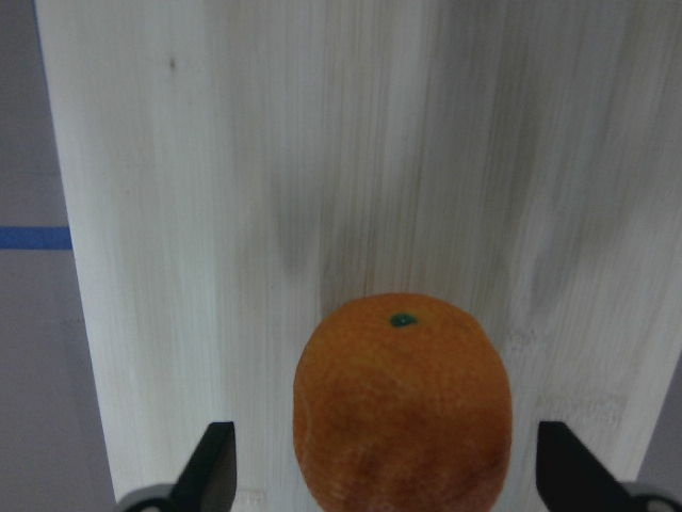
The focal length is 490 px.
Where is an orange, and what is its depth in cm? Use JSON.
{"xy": [402, 405], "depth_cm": 13.3}
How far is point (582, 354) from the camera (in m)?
0.201
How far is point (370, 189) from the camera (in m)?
0.177
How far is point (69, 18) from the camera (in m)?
0.160
